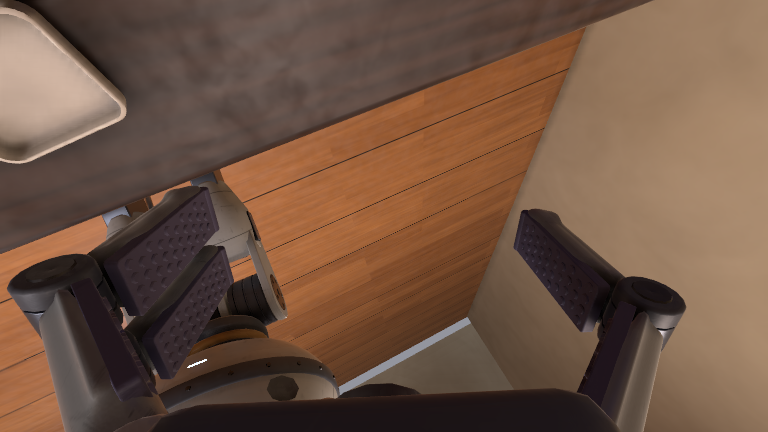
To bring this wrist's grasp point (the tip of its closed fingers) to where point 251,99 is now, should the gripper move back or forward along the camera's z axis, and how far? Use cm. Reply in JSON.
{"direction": "forward", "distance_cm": 10.5}

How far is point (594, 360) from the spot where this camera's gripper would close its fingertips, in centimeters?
8.4

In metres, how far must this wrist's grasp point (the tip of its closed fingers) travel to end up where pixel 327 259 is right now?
1.891

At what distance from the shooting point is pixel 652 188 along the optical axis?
4.946 ft

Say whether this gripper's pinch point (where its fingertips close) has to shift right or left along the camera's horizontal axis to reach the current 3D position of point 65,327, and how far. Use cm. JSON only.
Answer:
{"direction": "left", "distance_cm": 5.5}

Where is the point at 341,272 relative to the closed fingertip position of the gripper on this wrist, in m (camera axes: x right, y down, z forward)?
(-0.283, 0.376, 2.047)

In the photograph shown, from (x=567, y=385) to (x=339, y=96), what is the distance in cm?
373.2

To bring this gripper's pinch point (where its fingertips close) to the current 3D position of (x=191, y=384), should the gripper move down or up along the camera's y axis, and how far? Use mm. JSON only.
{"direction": "down", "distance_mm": 199}

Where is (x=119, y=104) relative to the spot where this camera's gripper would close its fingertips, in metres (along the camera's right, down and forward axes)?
(-0.151, -0.072, 0.057)

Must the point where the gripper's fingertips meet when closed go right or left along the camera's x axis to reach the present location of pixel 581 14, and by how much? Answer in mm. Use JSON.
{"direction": "right", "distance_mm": 202}

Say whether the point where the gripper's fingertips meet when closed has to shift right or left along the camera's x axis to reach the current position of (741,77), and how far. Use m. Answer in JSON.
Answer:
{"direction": "right", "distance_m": 1.196}

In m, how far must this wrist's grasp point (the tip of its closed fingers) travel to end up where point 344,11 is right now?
0.173

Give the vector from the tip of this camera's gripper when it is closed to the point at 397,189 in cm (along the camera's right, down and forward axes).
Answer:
(7.9, -15.2, 162.6)

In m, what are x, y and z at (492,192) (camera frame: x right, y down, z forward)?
(0.775, -0.168, 2.299)

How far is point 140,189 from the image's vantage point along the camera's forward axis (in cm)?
25.1

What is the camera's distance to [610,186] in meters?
1.712

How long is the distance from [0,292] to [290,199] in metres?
1.053

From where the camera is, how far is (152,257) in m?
0.089

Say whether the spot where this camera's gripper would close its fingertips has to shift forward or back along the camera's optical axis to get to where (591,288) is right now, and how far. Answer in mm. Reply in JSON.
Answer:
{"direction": "back", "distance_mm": 42}

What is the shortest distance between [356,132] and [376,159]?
0.208 meters
